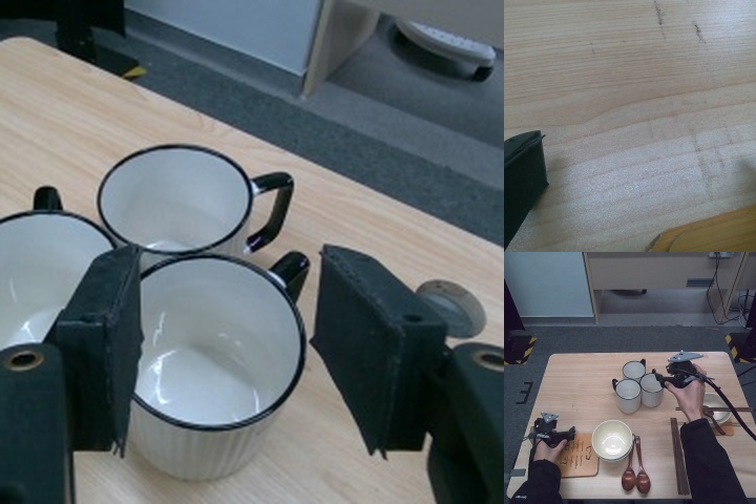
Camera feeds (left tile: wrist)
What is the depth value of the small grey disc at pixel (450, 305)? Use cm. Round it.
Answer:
35 cm
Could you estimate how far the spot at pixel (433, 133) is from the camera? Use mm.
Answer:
1506 mm
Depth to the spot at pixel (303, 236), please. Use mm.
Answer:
374 mm
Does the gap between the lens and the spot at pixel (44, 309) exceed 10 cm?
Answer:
Yep
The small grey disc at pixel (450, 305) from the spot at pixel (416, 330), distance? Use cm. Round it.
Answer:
31 cm
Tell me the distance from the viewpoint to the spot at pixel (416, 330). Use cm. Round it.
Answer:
7 cm
